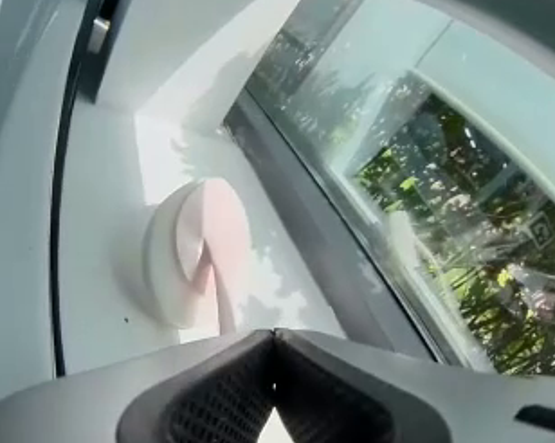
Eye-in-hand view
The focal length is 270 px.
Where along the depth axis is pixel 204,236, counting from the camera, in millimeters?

222 millimeters

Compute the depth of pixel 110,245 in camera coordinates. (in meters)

0.224 meters

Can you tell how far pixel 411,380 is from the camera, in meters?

0.064 meters

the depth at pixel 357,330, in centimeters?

31.1 centimeters

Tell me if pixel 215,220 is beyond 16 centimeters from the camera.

Yes

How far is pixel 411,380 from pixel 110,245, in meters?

0.246 meters

